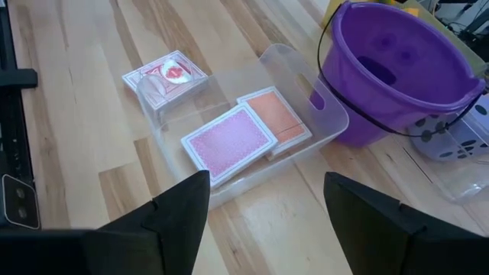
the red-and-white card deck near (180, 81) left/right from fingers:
Left: 9.5 cm
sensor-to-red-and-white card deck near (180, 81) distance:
32.6 cm
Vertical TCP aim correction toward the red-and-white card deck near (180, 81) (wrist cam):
Up
